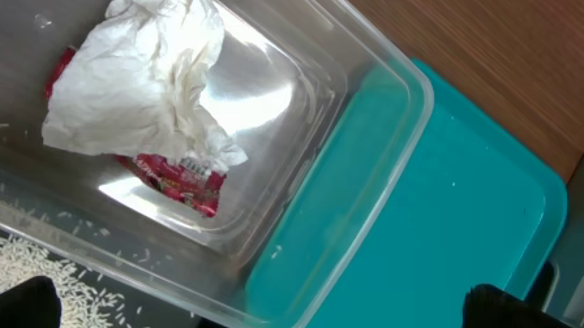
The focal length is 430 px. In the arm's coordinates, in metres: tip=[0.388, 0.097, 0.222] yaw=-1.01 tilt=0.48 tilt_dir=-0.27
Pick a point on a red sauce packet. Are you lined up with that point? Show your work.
Red sauce packet: at (176, 176)
Going straight down, the gripper lands at: (159, 166)
Gap right in the image ≈ 0.011 m
Gap up in the image ≈ -0.008 m
Image right, in the arm's axes = (cos(yaw), sin(yaw)) = (cos(-1.01), sin(-1.01)) = (0.532, -0.847)
Image up, in the arm's axes = (-sin(yaw), cos(yaw)) = (0.847, 0.532)
Move = gap right × image right + gap up × image up = 0.011 × (0.532, -0.847) + (-0.008) × (0.847, 0.532) = (-0.001, -0.014) m
Goal = tip + move = (0.388, 0.097) + (-0.001, -0.014) = (0.387, 0.083) m
Distance to move = √((-0.001)² + (-0.014)²) = 0.014 m
Lined up (within 0.02 m)? 0.014 < 0.02, so yes
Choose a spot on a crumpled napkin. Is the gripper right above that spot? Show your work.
Crumpled napkin: at (151, 64)
Going straight down, the gripper lands at: (159, 166)
Gap right in the image ≈ -0.003 m
Gap up in the image ≈ 0.062 m
Image right, in the arm's axes = (cos(yaw), sin(yaw)) = (cos(-1.01), sin(-1.01)) = (0.532, -0.847)
Image up, in the arm's axes = (-sin(yaw), cos(yaw)) = (0.847, 0.532)
Move = gap right × image right + gap up × image up = -0.003 × (0.532, -0.847) + 0.062 × (0.847, 0.532) = (0.051, 0.036) m
Goal = tip + move = (0.388, 0.097) + (0.051, 0.036) = (0.439, 0.133) m
Distance to move = √(0.051² + 0.036²) = 0.062 m
Lined up (within 0.02 m)? 0.062 ≥ 0.02, so no
